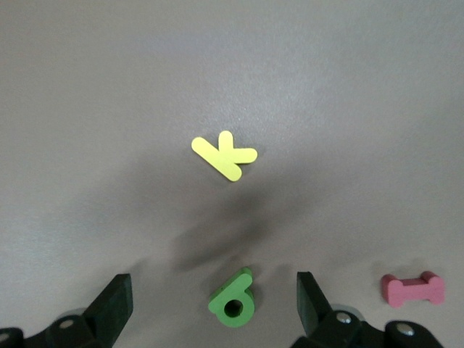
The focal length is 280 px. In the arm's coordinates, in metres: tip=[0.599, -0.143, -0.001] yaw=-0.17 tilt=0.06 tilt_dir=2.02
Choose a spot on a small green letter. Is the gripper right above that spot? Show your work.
Small green letter: at (233, 301)
Spot straight below the gripper: (215, 273)
Error right in the image ≈ 0.010 m
Error up in the image ≈ -0.019 m
Image right, in the arm's axes = (cos(yaw), sin(yaw)) = (cos(-0.17), sin(-0.17)) = (0.986, -0.169)
Image up, in the arm's axes = (-sin(yaw), cos(yaw)) = (0.169, 0.986)
Move = error right × image right + error up × image up = 0.010 × (0.986, -0.169) + (-0.019) × (0.169, 0.986) = (0.007, -0.020) m
Target = tip + move = (0.599, -0.143) + (0.007, -0.020) = (0.606, -0.163) m
Distance to move = √(0.007² + (-0.020)²) = 0.021 m
Lined up (within 0.02 m)? 0.021 ≥ 0.02, so no
